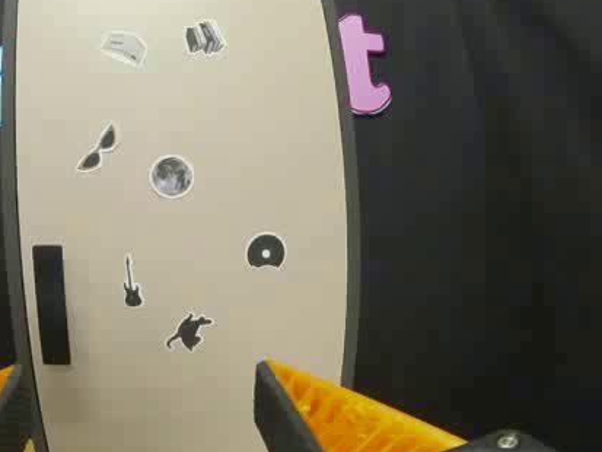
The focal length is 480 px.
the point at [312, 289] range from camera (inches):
19.3
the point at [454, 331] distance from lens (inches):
50.8
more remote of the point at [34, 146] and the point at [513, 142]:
point at [513, 142]
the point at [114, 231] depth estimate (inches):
16.7
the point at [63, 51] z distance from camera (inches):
15.2
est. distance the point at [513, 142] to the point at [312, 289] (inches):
34.8
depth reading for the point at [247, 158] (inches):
18.0
